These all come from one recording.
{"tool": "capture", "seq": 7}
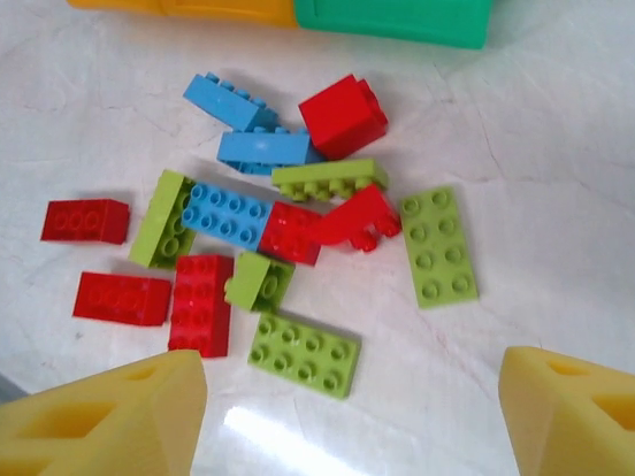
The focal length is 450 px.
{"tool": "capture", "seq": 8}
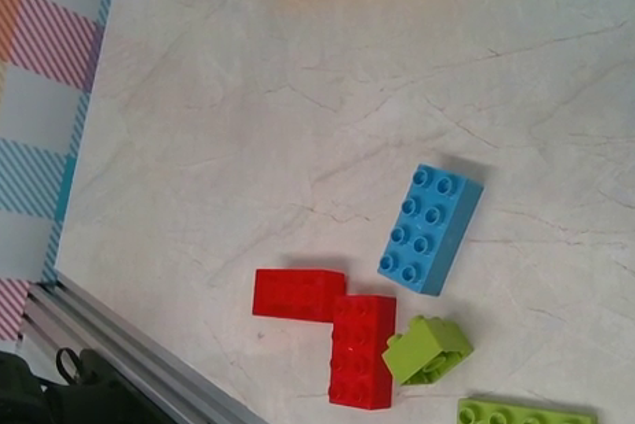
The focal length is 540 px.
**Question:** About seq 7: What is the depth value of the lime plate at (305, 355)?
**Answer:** I'd estimate 25.8 centimeters.

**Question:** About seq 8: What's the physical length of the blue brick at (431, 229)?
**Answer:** Around 6.2 centimeters, longest side.

